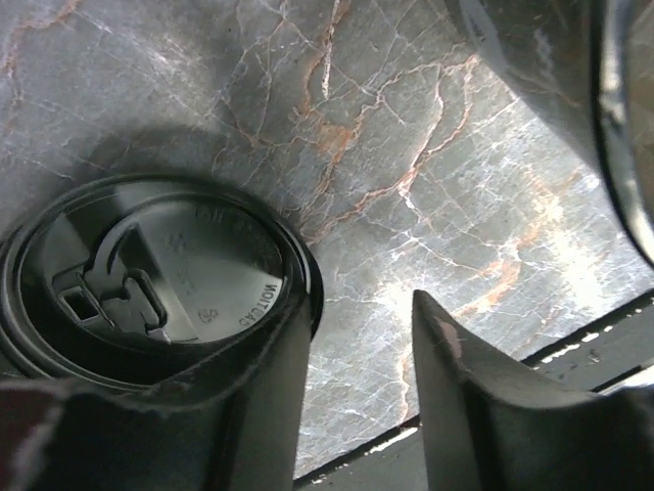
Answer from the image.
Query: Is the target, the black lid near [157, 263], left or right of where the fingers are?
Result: left
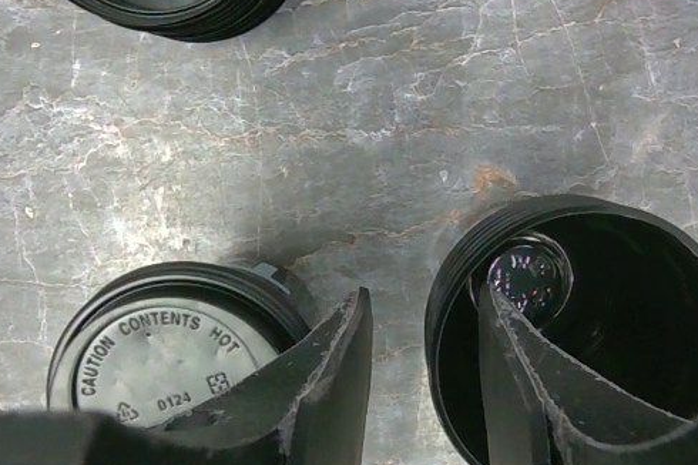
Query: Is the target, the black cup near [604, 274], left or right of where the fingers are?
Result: right
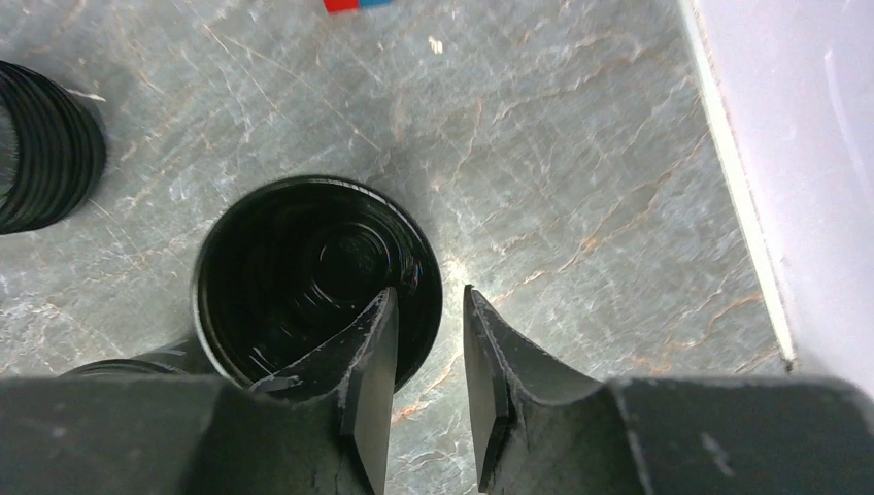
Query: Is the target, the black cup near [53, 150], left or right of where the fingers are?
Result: left
